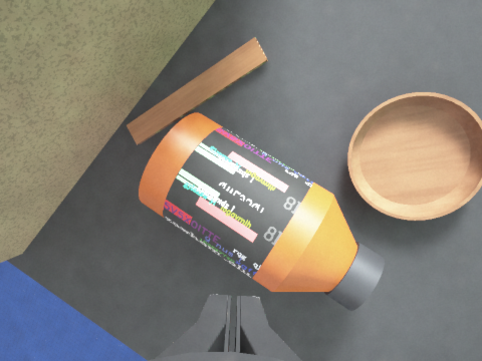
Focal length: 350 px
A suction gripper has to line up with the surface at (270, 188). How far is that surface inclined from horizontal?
46°
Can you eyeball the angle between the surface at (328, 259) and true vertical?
51°
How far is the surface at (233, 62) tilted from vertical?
90°
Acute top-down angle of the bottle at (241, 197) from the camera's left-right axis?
30°
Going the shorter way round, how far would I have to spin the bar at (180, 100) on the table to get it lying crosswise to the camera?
29°
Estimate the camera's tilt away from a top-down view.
19°
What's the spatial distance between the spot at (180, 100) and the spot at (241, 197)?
3.3 inches
